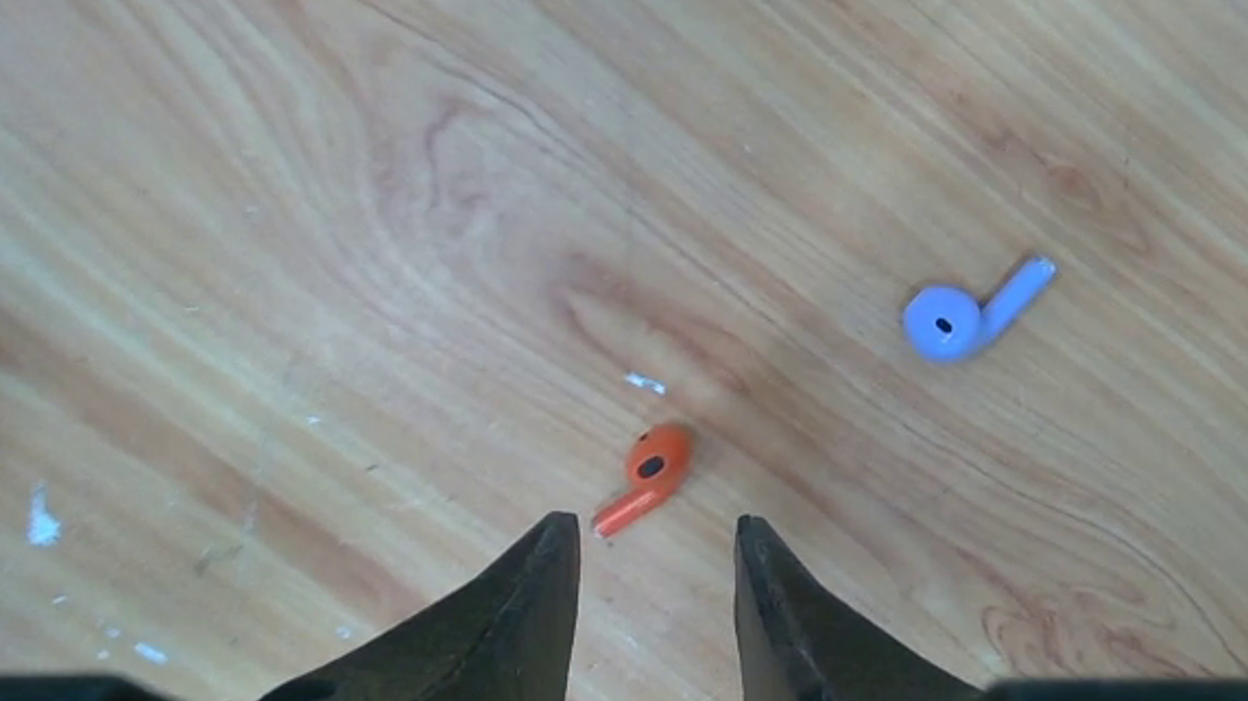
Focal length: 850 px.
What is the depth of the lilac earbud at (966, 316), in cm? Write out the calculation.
True span ≈ 2.9 cm
Edge pixels: (908, 334), (1037, 295)
Span in the image = sqrt((1037 - 908)^2 + (334 - 295)^2) = 135 px
Depth = focal length * true span / span in the image = 850 * 2.9 / 135 = 18.3 cm
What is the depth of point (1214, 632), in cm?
20.2
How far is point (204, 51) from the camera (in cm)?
18.1
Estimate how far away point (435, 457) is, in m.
0.20
